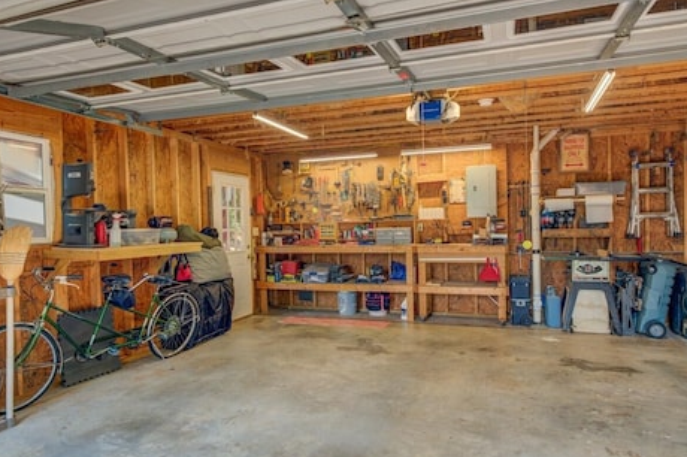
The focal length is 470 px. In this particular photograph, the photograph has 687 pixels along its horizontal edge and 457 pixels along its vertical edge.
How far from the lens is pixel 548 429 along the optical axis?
3.51 m

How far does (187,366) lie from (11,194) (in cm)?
238

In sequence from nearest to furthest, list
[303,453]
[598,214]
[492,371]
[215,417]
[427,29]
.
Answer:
[427,29], [303,453], [215,417], [492,371], [598,214]

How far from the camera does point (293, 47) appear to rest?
286cm

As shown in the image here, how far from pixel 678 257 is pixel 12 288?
7.83m

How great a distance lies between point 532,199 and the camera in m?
6.83

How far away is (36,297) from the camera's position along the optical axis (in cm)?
438

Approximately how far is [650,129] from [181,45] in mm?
6521

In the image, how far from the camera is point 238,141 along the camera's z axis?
7.12m

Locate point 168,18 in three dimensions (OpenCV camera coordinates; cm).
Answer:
(-96, -115, 248)

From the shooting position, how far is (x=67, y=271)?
475cm

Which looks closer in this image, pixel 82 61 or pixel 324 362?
pixel 82 61

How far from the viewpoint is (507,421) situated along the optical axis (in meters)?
3.64

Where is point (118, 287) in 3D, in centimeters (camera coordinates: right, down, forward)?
(-234, 61, 489)

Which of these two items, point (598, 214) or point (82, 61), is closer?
point (82, 61)

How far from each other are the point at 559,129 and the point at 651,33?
3917 millimetres

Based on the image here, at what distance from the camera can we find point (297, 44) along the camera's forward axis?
2.85m

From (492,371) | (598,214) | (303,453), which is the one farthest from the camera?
(598,214)

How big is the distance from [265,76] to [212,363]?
3.15 meters

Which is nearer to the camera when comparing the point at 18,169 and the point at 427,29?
the point at 427,29

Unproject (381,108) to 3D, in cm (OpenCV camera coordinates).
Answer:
(42, -136, 524)

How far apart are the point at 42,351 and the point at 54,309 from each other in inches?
15.2

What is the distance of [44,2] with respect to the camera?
5.53ft
